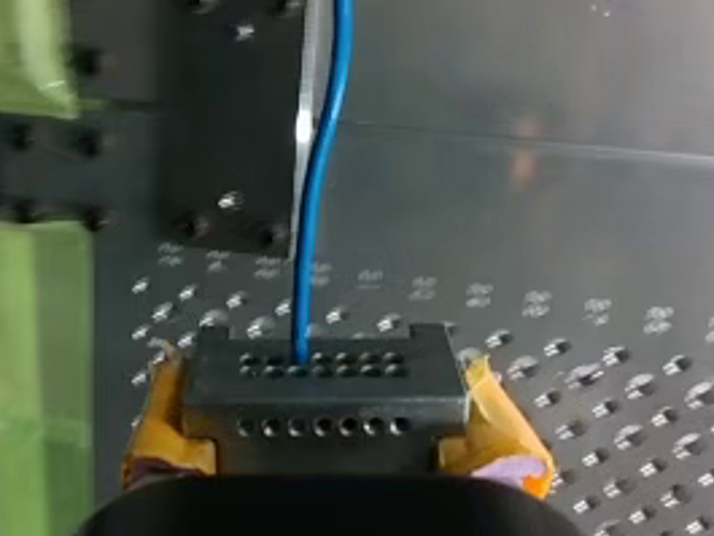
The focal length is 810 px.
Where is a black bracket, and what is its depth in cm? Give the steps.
Pixel: (230, 92)
Endpoints: (156, 104), (296, 114)
Size in pixels = √((296 − 156)² + (114 − 104)²) = 140 px
Real size ≈ 5.4 cm
Depth = focal length × real size / size in pixels = 810 × 5.4 / 140 = 31.2 cm
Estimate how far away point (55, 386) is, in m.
0.349
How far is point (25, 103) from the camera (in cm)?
31.2
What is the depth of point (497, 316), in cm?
29.2
